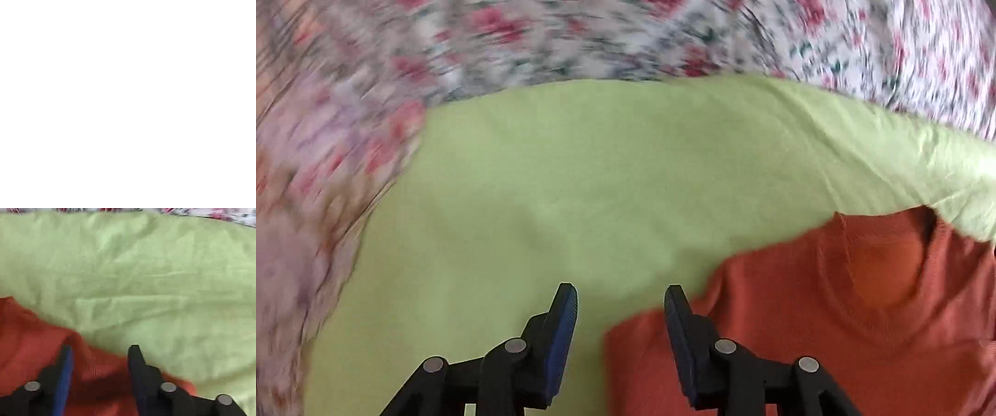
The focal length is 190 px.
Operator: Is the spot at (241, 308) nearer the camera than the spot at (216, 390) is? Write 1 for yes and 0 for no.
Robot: 0
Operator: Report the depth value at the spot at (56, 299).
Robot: 17.4cm
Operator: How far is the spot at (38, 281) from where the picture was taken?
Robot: 18.2cm
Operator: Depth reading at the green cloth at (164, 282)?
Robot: 18.3cm
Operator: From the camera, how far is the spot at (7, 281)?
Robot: 17.9cm
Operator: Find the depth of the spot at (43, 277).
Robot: 18.4cm
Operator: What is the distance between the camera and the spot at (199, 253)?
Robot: 19.2cm
